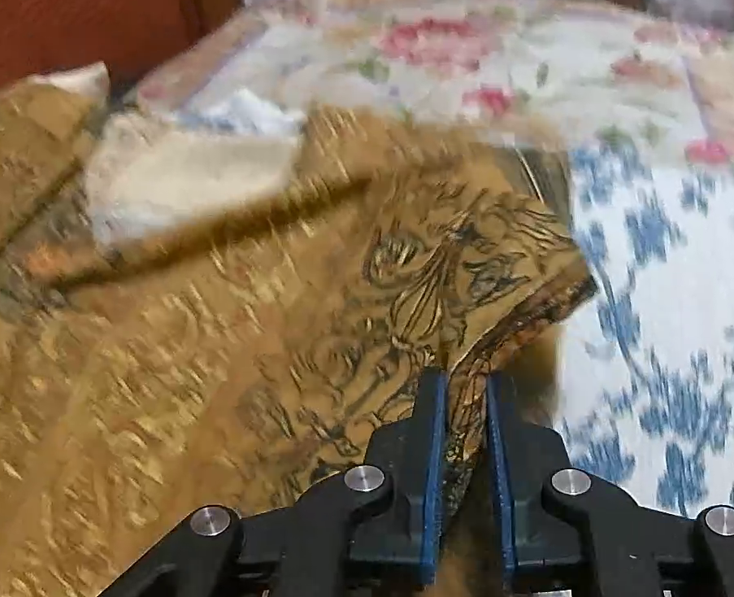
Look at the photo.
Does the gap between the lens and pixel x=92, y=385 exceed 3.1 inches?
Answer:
yes
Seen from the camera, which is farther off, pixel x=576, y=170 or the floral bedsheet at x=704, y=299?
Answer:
Pixel x=576, y=170 is more distant.
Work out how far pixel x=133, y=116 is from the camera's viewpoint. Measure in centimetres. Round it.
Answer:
Approximately 34 centimetres.
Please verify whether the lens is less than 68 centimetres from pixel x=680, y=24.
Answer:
no
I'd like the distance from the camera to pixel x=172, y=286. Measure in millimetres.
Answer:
Pixel x=172, y=286 sits about 217 millimetres away.
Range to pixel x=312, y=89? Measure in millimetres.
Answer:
Depth: 887 millimetres.
